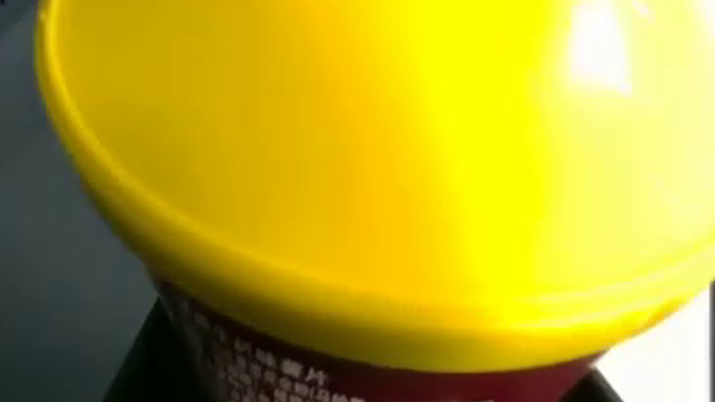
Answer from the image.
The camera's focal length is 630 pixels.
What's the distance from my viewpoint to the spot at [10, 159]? around 30.1cm
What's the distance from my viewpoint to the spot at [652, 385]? around 48.6cm
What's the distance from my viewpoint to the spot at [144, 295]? around 26.9cm
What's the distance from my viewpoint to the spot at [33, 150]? around 30.7cm
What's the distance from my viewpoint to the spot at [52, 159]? around 30.5cm
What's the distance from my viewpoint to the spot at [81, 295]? around 26.3cm
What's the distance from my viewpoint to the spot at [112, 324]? around 25.7cm
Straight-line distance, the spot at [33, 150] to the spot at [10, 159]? around 1.2cm
